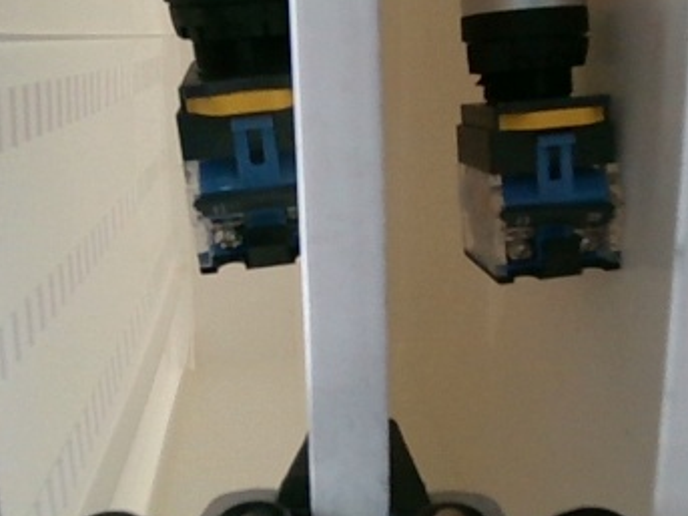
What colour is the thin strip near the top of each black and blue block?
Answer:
Yellow or amber
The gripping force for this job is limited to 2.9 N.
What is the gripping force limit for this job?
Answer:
The gripping force limit is 2.9 N.
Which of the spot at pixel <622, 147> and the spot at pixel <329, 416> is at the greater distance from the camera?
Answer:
the spot at pixel <622, 147>
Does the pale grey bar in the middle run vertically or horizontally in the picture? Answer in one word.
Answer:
Vertically
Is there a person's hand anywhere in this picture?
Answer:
No, there is no hand in view.
